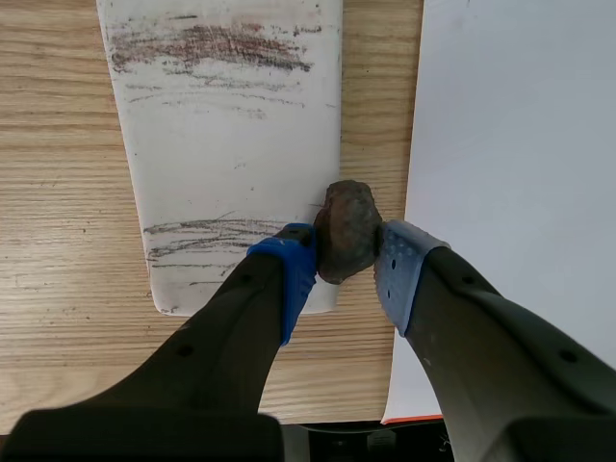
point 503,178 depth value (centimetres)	11.5
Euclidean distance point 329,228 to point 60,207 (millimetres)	87
